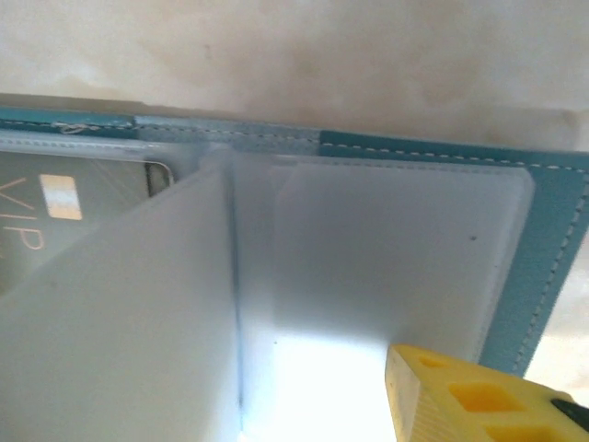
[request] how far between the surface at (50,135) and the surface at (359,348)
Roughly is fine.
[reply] 9 centimetres
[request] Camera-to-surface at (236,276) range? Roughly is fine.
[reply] 9 centimetres
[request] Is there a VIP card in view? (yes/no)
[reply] yes
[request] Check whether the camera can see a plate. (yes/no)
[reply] no
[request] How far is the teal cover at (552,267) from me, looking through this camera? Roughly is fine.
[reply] 9 centimetres
